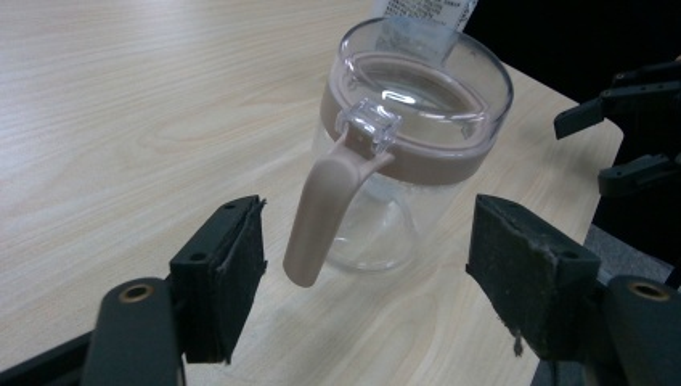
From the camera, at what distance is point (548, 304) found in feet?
0.23

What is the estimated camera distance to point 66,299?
155 millimetres

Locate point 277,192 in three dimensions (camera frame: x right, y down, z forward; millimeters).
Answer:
(-41, -1, 226)

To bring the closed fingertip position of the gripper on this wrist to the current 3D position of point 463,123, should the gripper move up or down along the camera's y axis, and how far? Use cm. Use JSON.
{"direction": "up", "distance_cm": 3.8}

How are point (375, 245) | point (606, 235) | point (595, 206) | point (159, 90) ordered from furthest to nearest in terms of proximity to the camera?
point (606, 235) → point (595, 206) → point (159, 90) → point (375, 245)

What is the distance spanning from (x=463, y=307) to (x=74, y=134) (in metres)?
0.26

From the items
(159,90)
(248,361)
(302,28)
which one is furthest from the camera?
(302,28)

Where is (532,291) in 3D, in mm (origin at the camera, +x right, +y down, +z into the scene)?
(41, 21, 74)

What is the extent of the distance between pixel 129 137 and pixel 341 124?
0.17 metres

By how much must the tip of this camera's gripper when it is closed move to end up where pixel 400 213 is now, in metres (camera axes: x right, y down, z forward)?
(0.019, 0.002, 0.052)

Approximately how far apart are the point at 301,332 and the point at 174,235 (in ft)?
0.28

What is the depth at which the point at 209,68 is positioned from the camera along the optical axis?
0.30 metres

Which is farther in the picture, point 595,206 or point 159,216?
point 595,206

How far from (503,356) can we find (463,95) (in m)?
0.14

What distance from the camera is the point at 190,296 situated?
0.223 feet

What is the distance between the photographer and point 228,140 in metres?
0.25

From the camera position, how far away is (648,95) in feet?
0.93

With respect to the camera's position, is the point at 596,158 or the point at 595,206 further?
the point at 596,158

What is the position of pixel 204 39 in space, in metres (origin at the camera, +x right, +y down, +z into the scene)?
(-0.130, -0.147, 0.332)

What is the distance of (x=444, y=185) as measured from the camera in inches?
5.74

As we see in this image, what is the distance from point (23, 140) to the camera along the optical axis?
8.13 inches

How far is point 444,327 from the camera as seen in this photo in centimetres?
19.0

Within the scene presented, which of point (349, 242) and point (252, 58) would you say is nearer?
point (349, 242)

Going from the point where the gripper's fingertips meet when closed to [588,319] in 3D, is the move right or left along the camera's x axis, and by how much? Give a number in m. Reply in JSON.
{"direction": "right", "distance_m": 0.038}

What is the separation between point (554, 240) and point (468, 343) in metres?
0.14

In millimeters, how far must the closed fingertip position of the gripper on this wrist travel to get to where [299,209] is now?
33

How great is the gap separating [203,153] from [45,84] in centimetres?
12.4
